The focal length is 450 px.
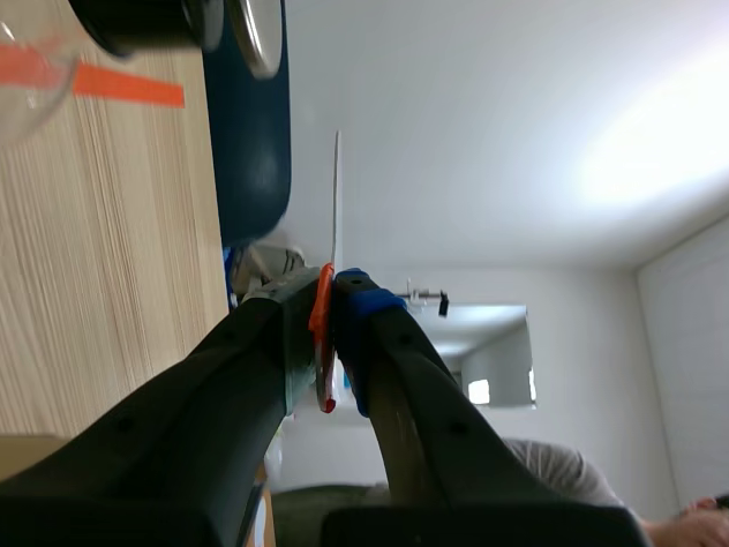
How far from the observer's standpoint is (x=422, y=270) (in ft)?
8.46

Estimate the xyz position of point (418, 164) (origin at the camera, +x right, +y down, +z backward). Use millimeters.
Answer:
(191, -388, -1602)

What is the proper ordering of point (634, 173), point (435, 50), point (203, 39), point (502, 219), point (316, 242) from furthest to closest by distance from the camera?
point (316, 242), point (502, 219), point (634, 173), point (435, 50), point (203, 39)

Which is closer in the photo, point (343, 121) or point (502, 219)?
point (343, 121)

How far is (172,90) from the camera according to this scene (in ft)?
1.31

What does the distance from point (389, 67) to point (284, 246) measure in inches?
48.10

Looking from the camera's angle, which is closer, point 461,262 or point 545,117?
point 545,117

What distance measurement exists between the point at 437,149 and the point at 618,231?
1.11 metres

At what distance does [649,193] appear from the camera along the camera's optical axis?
5.721 ft

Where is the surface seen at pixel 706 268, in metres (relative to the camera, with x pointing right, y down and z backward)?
(1.555, -0.023, -1.994)

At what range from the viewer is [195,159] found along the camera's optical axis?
0.46 meters

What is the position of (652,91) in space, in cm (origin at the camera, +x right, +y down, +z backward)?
(81.6, -51.6, -124.5)

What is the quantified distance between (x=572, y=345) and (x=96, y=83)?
2562 millimetres

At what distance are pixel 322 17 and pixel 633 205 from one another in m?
1.49

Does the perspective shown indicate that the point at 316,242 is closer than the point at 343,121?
No

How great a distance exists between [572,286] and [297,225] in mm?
1576

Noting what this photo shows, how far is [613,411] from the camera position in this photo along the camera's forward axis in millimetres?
2326

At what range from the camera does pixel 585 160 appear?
5.101ft

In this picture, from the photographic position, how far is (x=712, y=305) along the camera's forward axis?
1.97 m

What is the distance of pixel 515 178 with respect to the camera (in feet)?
5.49

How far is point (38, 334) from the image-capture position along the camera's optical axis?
0.24 m

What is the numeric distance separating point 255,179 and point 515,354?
2324 mm

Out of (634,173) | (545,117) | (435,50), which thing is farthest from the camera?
(634,173)
